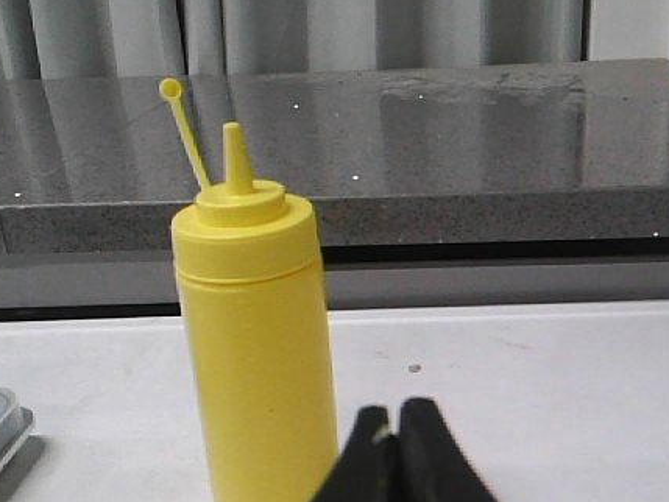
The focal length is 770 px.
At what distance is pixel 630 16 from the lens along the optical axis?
3.461ft

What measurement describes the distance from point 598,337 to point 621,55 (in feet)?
2.227

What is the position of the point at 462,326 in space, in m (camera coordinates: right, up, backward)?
(0.095, -0.057, -0.567)

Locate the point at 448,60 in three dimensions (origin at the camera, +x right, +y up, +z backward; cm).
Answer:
(17.7, 29.6, -118.2)

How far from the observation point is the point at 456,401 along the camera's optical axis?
0.478 metres

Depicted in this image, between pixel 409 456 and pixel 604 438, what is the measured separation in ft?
1.226

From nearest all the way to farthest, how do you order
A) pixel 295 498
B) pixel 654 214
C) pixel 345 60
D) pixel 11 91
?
pixel 295 498 < pixel 654 214 < pixel 11 91 < pixel 345 60

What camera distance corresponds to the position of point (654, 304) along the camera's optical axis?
574 millimetres

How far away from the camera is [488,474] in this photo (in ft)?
1.346

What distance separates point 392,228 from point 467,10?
67.2cm

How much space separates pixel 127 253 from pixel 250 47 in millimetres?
633

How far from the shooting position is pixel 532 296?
0.606 metres

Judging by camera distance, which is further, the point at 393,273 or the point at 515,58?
the point at 515,58

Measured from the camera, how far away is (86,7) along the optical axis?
1197mm

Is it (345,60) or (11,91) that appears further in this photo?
(345,60)

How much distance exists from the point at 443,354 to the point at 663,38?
0.750 metres

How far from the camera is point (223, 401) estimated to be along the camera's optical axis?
337 mm

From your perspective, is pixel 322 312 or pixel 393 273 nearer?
pixel 322 312

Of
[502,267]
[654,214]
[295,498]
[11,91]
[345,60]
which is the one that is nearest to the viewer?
[295,498]

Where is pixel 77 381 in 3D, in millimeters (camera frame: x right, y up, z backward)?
(-174, -89, -543)

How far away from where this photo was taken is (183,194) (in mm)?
605

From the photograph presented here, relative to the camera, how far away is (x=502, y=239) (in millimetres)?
565

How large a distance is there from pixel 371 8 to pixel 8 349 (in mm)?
747
